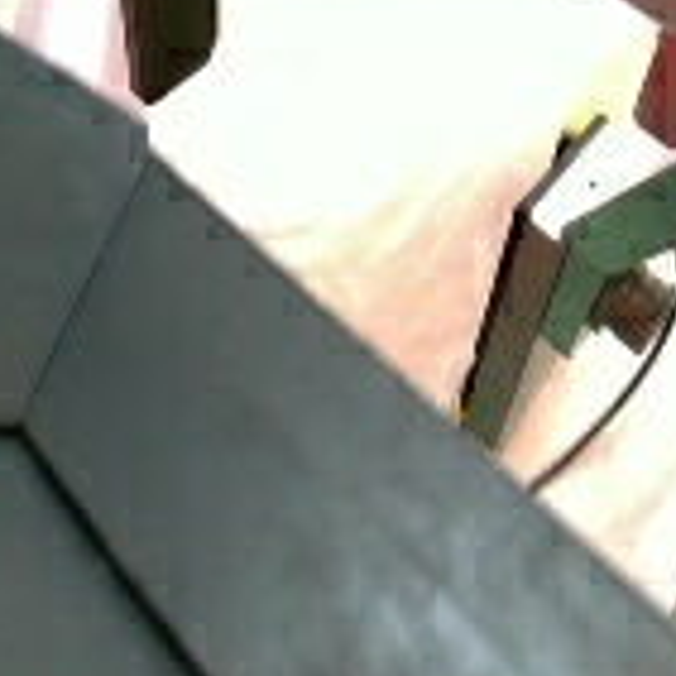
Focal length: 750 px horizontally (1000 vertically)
Query: Pixel (357, 453) closer than 40 inches to the lens? Answer in JSON.
Result: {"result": true}
Query: Pixel (486, 620) closer than 10 inches to the lens? Answer in JSON.
Result: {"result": false}
Query: Pixel (170, 448) closer than 8.1 inches to the lens? Answer in JSON.
Result: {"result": false}
Query: Pixel (400, 151) closer than 20 inches to the lens? Answer in JSON.
Result: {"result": false}
Query: Pixel (59, 218) closer than 12 inches to the lens? Answer in JSON.
Result: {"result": false}
Query: Pixel (136, 414) closer than 8 inches to the lens? Answer in JSON.
Result: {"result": false}
Query: Looking at this photo, what's the depth of pixel (462, 649) (inches)? Answer in JSON.
Result: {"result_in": 16}
